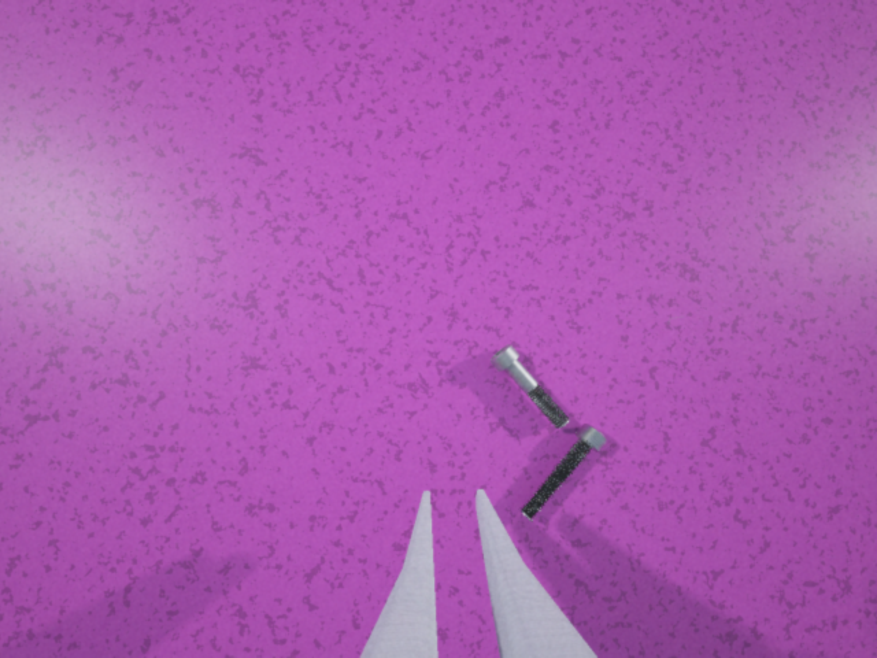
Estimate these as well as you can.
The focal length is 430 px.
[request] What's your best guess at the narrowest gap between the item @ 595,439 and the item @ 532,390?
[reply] Approximately 0.7 cm
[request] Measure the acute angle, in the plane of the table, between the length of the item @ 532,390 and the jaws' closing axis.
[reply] Approximately 50°
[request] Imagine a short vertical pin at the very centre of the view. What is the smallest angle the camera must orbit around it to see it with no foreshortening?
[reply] Approximately 82°
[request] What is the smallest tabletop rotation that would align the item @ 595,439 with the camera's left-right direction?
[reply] Approximately 47°
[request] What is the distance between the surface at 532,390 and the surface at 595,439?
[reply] Approximately 3.5 cm
